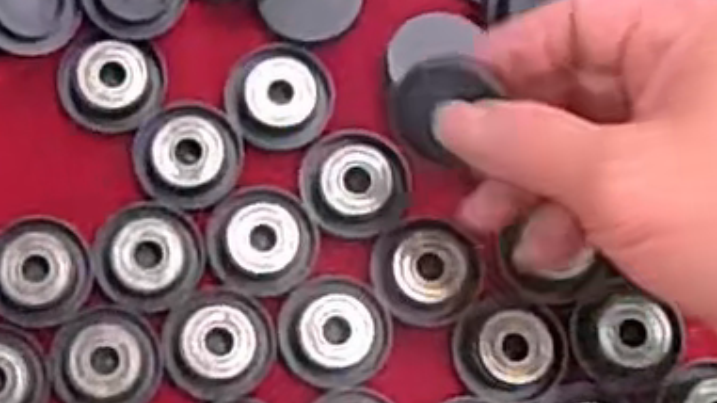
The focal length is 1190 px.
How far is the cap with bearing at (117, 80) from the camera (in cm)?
37.2
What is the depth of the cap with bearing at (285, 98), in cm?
37.0
